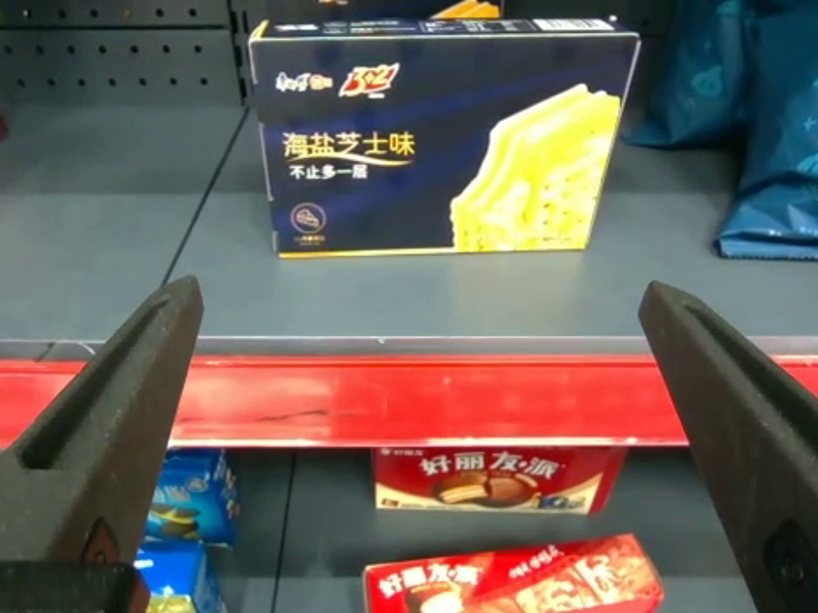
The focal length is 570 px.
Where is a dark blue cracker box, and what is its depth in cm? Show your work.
Location: (444, 142)
Edges: (260, 138), (617, 129)
Size in pixels = sqrt((617 - 260)**2 + (138 - 129)**2) = 357 px
Actual size ~ 15.7 cm
Distance = focal length * actual size / size in pixels = 570 * 15.7 / 357 = 25.1 cm
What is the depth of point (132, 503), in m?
0.087
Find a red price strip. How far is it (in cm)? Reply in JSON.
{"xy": [405, 401], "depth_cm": 24.3}
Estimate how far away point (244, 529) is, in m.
0.599
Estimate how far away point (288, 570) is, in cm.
56.8
